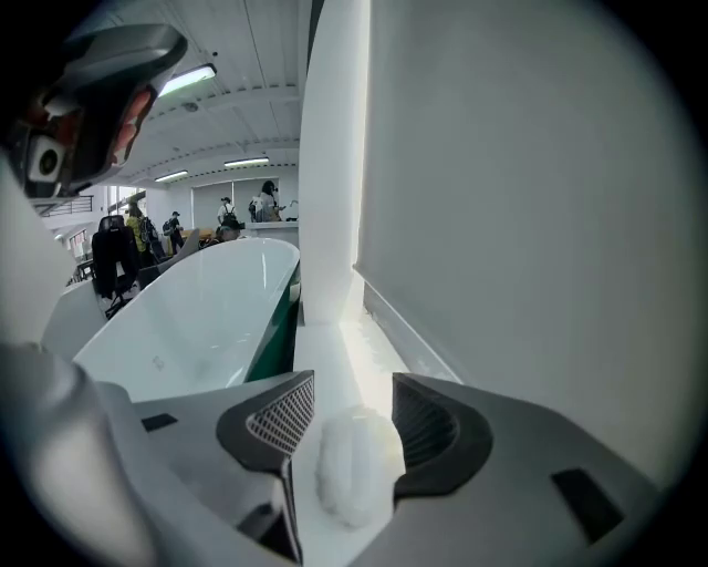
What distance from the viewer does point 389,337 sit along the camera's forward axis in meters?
0.46

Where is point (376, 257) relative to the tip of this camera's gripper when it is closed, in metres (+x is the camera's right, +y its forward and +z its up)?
(0.054, 0.267, 0.121)

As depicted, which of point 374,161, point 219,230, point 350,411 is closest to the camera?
point 350,411

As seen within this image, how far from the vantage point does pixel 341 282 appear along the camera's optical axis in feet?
1.65

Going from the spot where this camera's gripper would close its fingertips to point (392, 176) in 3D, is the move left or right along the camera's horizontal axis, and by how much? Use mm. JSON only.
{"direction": "right", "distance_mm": 75}

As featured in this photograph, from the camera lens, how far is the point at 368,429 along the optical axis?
230mm

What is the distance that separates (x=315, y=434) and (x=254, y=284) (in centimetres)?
73.4

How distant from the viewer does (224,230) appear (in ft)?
4.07

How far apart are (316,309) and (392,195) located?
0.38 metres

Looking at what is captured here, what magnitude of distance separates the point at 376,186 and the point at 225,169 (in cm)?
601.5

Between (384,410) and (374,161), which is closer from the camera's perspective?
(384,410)

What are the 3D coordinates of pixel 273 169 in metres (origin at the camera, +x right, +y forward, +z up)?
(-2.391, 4.005, 3.425)

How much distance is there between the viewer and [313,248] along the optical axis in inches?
17.68

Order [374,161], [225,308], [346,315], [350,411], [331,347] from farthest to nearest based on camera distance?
[225,308], [346,315], [331,347], [374,161], [350,411]

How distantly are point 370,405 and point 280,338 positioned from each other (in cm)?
34.0

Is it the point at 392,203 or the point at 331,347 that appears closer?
the point at 392,203

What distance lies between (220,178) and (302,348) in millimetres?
6088

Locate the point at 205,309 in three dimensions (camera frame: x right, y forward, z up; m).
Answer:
(-0.712, 0.632, -0.103)

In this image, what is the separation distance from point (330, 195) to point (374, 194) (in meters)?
0.13

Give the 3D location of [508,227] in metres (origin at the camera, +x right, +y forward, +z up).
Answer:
(0.143, 0.121, 0.057)

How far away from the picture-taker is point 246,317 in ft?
2.25

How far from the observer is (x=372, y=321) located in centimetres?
54.0

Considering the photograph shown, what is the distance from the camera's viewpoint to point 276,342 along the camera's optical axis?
0.45m

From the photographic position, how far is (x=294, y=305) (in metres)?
0.65

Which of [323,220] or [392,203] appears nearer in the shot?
[392,203]

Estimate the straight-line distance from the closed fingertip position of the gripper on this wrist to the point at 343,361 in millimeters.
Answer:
301

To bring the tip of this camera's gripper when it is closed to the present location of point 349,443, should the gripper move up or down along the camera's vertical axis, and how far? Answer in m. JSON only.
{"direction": "down", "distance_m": 0.190}
